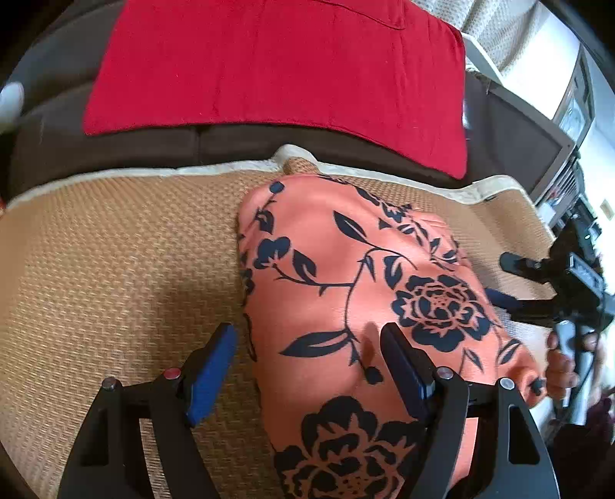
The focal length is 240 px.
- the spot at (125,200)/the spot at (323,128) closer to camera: The spot at (125,200)
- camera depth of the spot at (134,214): 23.8 cm
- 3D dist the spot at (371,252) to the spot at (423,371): 18.1 cm
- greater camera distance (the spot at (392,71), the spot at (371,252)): The spot at (392,71)
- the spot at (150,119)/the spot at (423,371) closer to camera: The spot at (423,371)
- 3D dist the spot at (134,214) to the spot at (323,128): 35.4 cm
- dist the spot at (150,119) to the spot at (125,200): 16.2 cm
